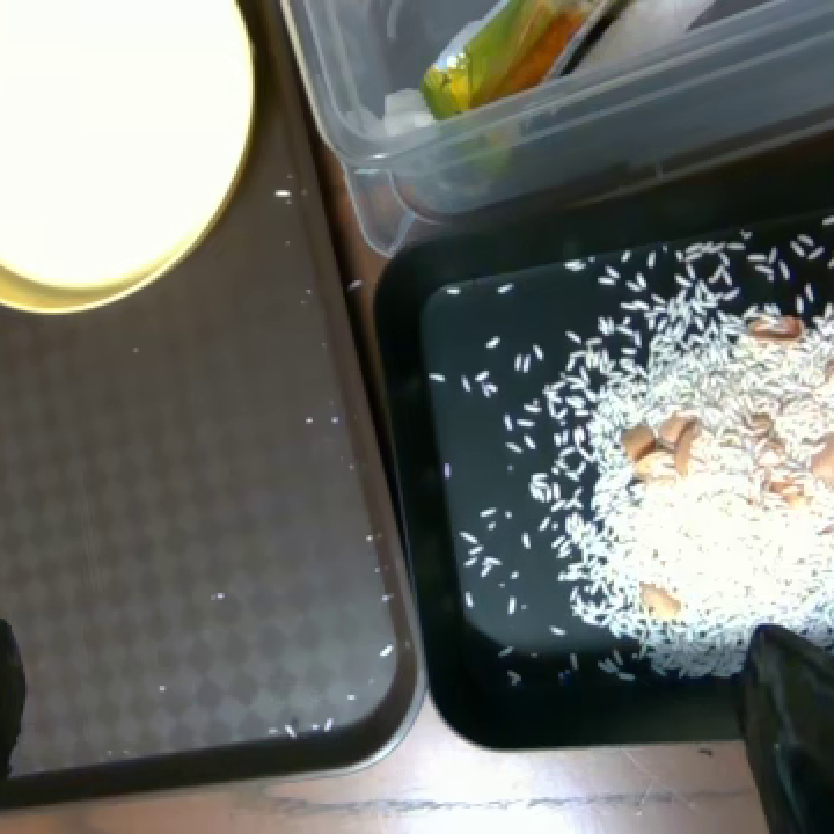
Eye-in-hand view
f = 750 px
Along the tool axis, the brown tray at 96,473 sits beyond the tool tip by 9 in.
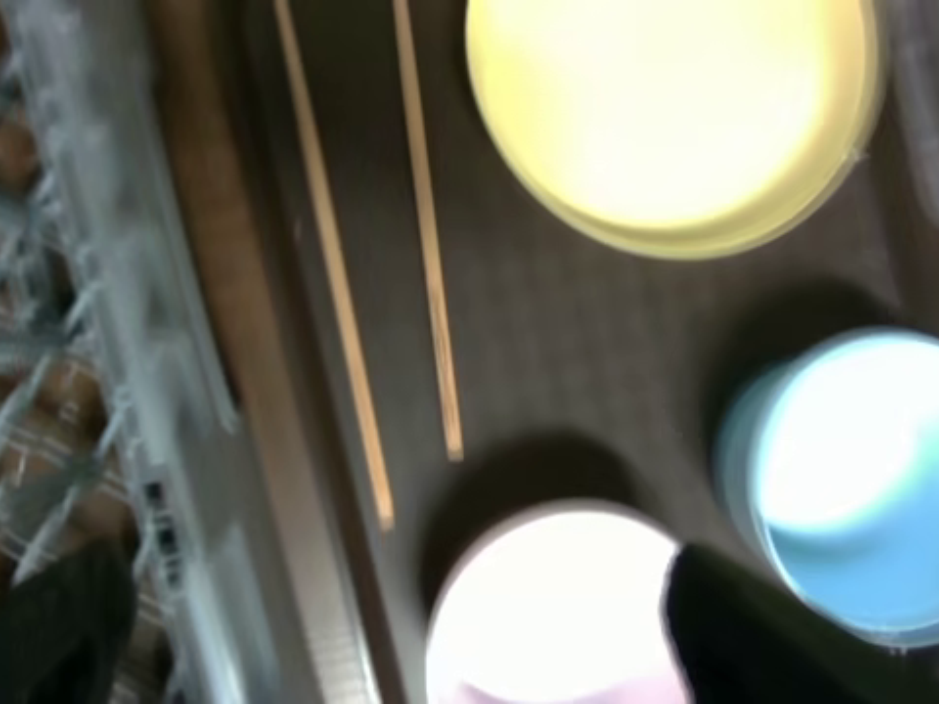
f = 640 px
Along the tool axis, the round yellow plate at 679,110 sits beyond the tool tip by 9 in.
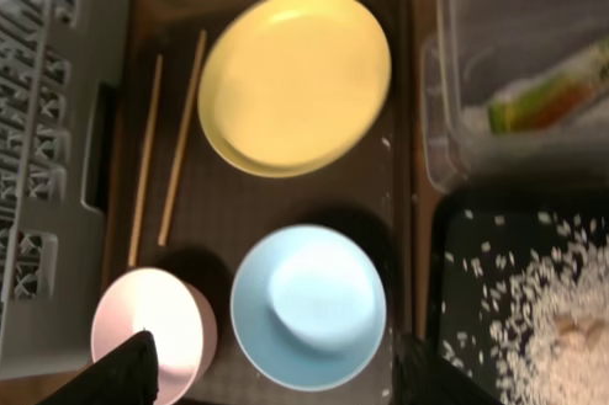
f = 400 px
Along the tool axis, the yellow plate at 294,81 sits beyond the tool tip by 13 in.
